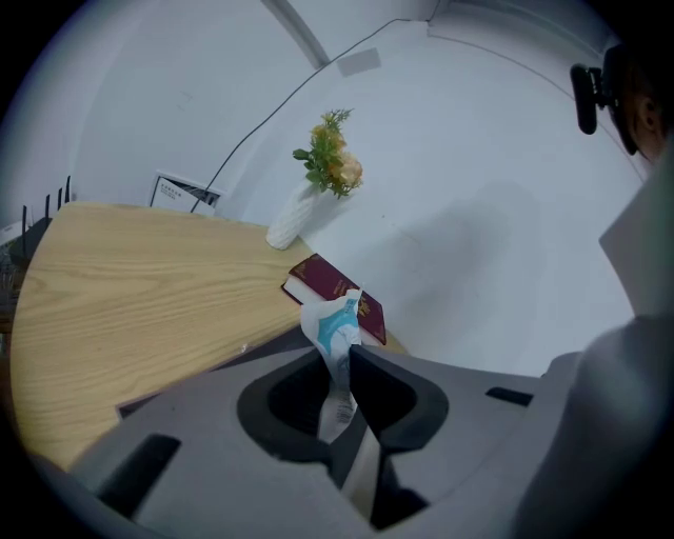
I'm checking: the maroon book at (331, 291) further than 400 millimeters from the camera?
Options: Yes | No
No
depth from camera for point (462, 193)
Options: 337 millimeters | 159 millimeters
337 millimeters
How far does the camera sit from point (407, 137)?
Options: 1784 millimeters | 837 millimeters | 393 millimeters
393 millimeters
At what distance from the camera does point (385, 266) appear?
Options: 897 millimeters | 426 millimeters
426 millimeters
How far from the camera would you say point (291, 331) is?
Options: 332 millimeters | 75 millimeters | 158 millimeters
158 millimeters
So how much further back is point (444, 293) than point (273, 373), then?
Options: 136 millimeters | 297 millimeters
297 millimeters
